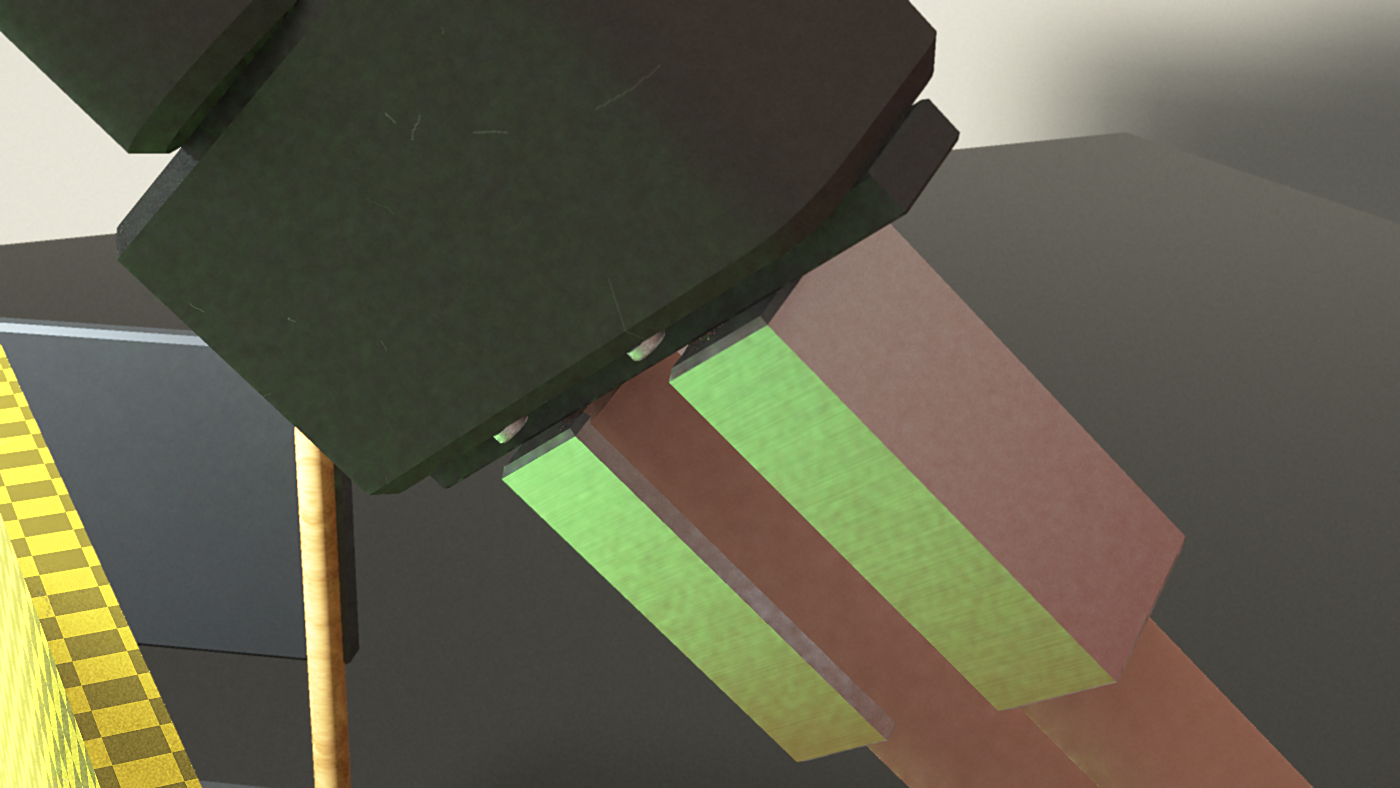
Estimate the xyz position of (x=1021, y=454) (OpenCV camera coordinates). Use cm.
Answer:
(3.8, 0.7, 22.5)

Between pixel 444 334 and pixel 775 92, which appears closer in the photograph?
pixel 775 92

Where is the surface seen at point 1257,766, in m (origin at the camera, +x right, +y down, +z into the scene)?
(0.072, 0.048, 0.247)

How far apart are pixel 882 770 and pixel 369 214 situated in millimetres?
2318

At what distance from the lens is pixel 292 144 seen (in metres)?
0.22

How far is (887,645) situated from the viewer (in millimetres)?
260

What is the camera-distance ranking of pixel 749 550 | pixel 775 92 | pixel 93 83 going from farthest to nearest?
pixel 749 550
pixel 93 83
pixel 775 92

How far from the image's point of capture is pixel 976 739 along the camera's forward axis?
0.866 ft

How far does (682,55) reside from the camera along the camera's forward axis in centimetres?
18.5

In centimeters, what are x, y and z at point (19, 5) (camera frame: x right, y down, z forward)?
(-7.4, -4.2, 20.9)

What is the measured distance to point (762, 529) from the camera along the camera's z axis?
0.26 m

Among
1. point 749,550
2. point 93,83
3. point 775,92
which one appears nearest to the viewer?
point 775,92

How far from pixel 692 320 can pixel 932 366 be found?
2.8 centimetres

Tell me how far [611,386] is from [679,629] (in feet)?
0.14

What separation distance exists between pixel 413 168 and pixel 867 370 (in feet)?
0.18

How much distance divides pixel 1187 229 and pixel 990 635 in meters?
4.90

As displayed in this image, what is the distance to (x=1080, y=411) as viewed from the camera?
145.57 inches

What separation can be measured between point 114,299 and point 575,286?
4.21 meters

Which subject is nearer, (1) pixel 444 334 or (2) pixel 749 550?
(1) pixel 444 334

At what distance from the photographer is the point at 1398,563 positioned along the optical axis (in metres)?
3.08

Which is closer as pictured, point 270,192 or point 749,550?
point 270,192

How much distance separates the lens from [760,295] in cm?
21.5

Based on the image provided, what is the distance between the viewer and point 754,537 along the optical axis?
9.99 inches
